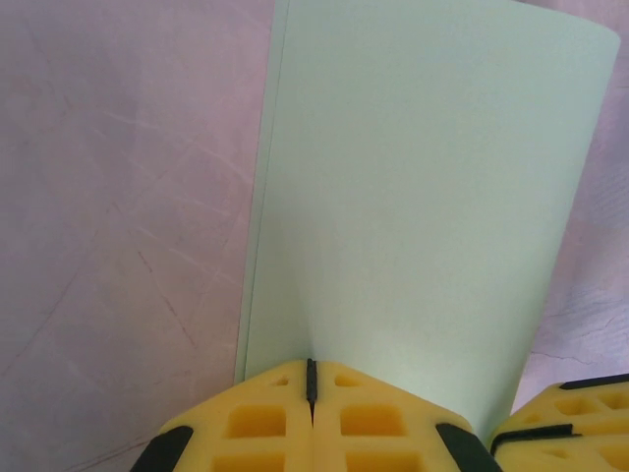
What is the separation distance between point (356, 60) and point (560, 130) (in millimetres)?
95

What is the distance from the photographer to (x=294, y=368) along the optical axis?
0.084 meters

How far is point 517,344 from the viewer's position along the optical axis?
15.7cm

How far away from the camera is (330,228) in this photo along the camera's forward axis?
0.284 ft

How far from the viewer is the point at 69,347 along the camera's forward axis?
6.3cm

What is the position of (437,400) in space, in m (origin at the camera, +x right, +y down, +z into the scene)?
(0.044, 0.056, 0.132)

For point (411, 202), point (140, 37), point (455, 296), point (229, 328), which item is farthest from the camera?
point (455, 296)

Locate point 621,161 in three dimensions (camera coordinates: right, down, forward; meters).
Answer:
(0.138, -0.033, 0.169)

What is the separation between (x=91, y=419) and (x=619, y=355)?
0.300 meters

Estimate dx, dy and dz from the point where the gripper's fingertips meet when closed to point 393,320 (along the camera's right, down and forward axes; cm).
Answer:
(2.3, -1.2, 1.4)

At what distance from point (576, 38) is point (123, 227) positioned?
0.485ft

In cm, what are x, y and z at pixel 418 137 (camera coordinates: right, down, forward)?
(2.7, -2.5, 9.5)

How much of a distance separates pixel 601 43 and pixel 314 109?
4.87 inches

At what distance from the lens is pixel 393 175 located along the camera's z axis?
3.68 inches

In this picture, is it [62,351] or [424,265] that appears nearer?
[62,351]

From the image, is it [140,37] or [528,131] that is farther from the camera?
[528,131]

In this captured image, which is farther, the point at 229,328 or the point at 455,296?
the point at 455,296

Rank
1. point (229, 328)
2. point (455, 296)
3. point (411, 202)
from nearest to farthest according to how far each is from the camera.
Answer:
point (229, 328)
point (411, 202)
point (455, 296)

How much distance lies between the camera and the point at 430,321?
4.62 inches

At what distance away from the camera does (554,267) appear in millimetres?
158

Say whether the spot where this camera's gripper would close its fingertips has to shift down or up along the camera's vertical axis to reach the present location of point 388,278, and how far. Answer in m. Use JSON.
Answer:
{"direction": "up", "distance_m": 0.024}

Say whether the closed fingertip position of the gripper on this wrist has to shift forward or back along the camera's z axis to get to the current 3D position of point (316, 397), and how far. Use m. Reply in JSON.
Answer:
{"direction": "back", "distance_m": 0.022}

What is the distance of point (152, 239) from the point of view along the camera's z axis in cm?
6.6

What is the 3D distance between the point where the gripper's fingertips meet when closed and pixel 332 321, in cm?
1.6

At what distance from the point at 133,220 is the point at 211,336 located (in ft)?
0.092

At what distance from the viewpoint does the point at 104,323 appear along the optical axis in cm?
6.5

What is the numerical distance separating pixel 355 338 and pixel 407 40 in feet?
0.238
